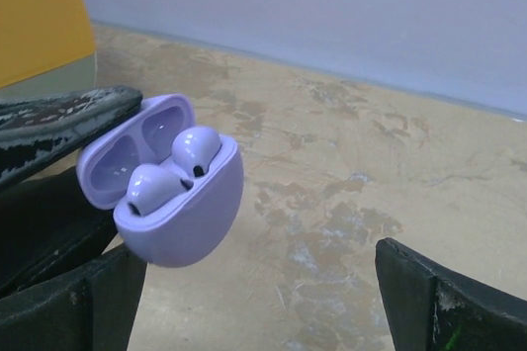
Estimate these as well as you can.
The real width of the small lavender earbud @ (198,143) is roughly 1.4 cm.
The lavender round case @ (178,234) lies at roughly 11.3 cm from the camera.
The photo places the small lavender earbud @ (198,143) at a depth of 11.9 cm.
